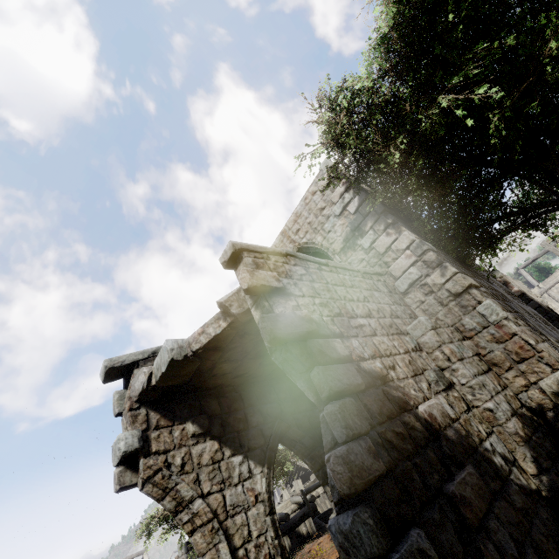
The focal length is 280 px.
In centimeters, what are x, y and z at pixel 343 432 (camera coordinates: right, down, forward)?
(66, 157, 287)

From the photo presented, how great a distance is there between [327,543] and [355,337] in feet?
35.9

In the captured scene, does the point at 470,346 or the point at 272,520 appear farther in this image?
the point at 470,346

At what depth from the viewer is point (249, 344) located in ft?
17.5

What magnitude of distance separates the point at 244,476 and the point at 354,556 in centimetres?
335

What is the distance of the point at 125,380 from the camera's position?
5.55 metres

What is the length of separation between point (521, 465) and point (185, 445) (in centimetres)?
545

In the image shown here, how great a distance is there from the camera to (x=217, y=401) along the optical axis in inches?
236

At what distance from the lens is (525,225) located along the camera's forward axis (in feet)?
27.6

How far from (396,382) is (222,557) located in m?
3.69

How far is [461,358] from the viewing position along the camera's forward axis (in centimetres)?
531

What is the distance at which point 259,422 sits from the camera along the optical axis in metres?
6.15

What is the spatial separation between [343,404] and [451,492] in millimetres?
1506

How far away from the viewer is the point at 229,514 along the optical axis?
4.64m

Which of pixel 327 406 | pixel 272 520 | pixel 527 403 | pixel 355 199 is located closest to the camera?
pixel 327 406

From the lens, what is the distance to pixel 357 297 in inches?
227

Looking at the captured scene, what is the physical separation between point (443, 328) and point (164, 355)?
555 cm

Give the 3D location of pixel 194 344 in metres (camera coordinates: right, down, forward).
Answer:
(-1.47, 1.12, 4.82)

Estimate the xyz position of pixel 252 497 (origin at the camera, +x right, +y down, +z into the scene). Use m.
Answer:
(-0.48, 3.90, 5.00)

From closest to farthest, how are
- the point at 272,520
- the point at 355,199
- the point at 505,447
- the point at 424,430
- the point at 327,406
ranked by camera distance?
1. the point at 327,406
2. the point at 424,430
3. the point at 505,447
4. the point at 272,520
5. the point at 355,199

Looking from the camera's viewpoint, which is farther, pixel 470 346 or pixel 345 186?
pixel 345 186

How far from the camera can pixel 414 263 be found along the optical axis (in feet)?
23.6
